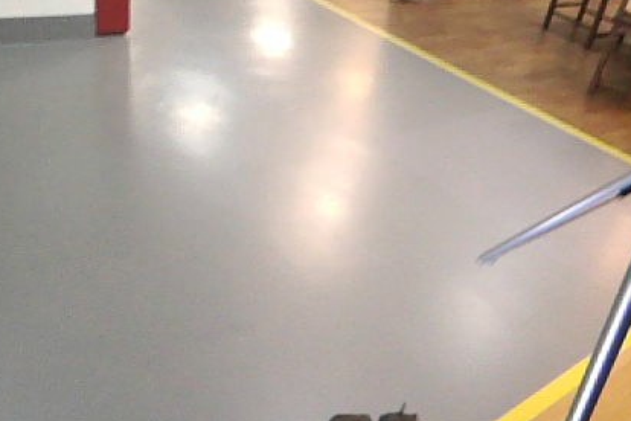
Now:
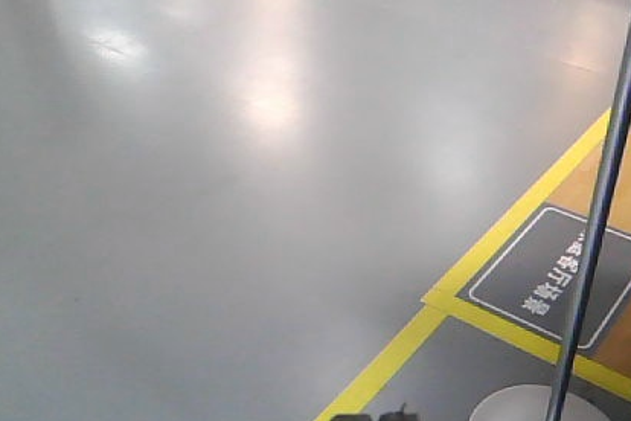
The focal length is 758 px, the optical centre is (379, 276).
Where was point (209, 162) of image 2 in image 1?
[223, 304]
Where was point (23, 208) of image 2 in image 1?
[38, 314]
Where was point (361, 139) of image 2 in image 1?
[372, 313]
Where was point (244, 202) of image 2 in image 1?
[243, 355]
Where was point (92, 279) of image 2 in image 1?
[75, 407]
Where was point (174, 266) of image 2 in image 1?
[156, 410]
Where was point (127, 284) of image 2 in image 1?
[106, 419]
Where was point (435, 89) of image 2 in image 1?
[456, 275]
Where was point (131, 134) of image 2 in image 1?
[161, 259]
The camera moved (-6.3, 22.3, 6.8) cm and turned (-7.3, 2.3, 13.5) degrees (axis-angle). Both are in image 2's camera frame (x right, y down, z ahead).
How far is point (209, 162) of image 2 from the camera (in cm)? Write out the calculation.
In image 1: (223, 304)
Lens distortion: small
Without the rotation = (223, 304) rotated by (7.3, -2.3, -13.5) degrees = (191, 248)
Disparity in y = 248 - 162 = 86 px
Pixels from centre = 248 - 276 = -28 px
Depth = (focal length * move down - pixels from centre * move ahead) / disparity = (758 * 22.3 - (-28) * 6.8) / 86 = (16903.4 - (-190.4)) / 86 = 17093.8 / 86 = 198.8 cm
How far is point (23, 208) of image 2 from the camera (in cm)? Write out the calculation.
In image 1: (38, 314)
Lens distortion: small
Without the rotation = (38, 314) rotated by (7.3, -2.3, -13.5) degrees = (10, 301)
Disparity in y = 301 - 208 = 93 px
Pixels from centre = 301 - 276 = 25 px
Depth = (focal length * move down - pixels from centre * move ahead) / disparity = (758 * 22.3 - 25 * 6.8) / 93 = (16903.4 - 170) / 93 = 16733.4 / 93 = 179.9 cm
